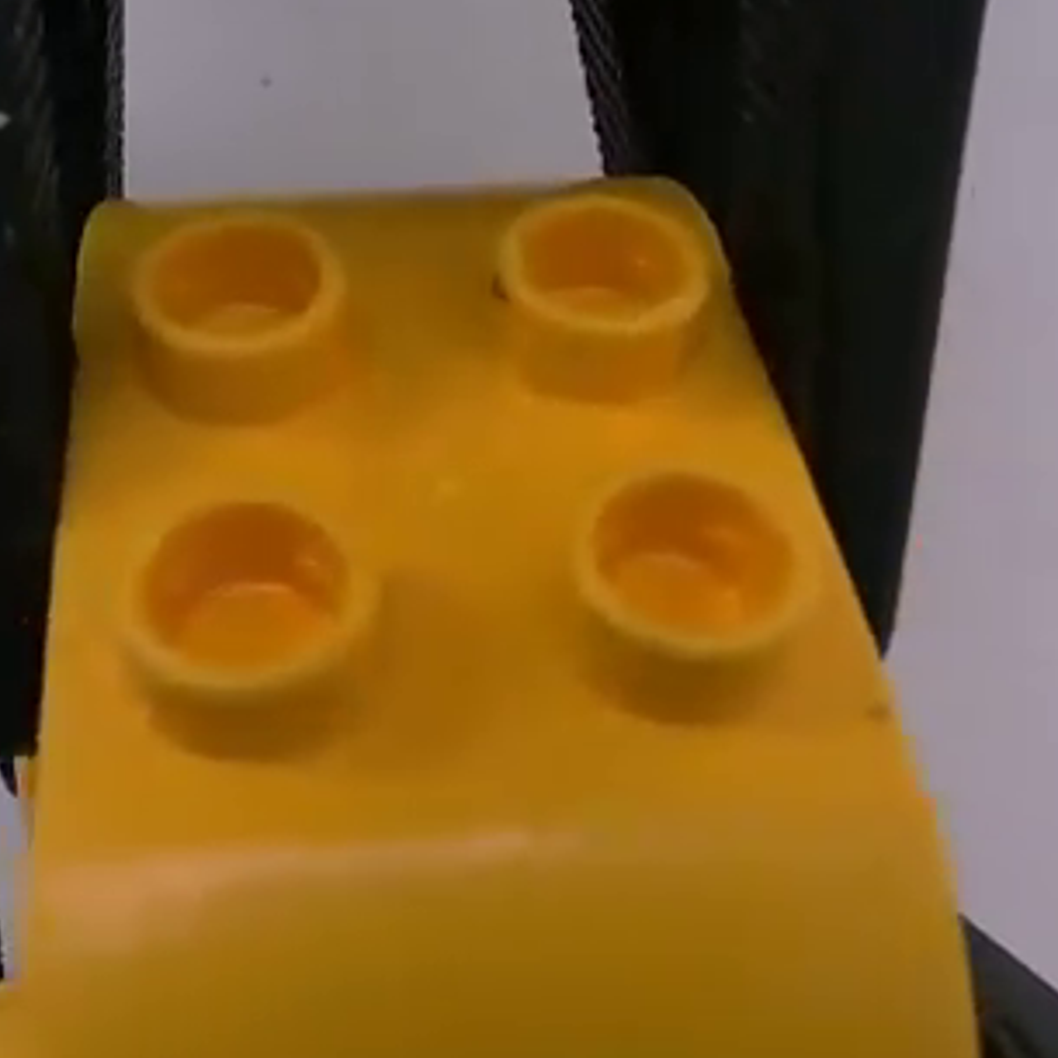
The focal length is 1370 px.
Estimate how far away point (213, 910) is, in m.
0.05
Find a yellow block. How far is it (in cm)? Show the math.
Pixel: (490, 934)
Edge pixels: (43, 740), (903, 740)
Span in pixels = 903 − 43 = 860 px
True span ≈ 3.5 cm
Distance = focal length × true span ÷ span in pixels = 1370 × 3.5 ÷ 860 = 5.6 cm
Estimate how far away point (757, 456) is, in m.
0.07
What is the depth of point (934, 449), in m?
0.14
